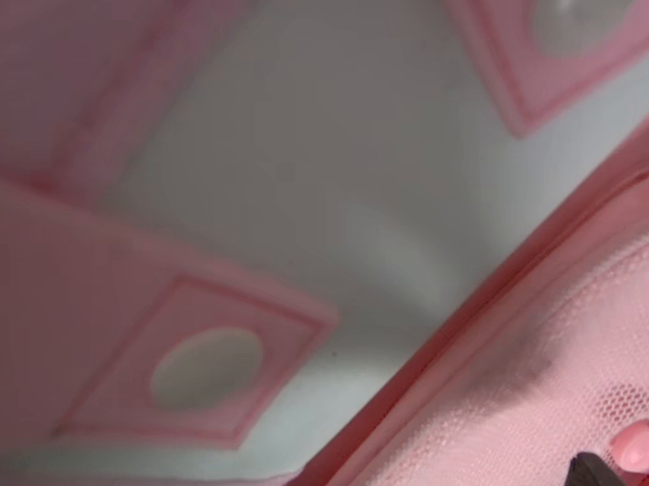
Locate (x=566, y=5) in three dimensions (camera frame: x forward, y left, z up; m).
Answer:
(0.046, -0.028, 0.026)

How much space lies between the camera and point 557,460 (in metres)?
0.10

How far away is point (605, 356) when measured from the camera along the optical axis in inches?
3.36

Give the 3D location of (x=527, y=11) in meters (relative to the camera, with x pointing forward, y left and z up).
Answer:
(0.046, -0.023, 0.025)

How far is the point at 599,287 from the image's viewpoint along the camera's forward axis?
0.239ft

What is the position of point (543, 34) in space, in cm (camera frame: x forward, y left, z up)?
(4.7, -2.6, 2.4)

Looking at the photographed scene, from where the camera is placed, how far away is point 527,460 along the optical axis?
9.6cm

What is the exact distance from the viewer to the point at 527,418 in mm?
89

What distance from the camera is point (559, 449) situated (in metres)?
0.10

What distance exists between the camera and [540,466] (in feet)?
0.32

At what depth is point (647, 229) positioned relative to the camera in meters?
0.07

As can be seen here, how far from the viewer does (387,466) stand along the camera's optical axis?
3.32 inches
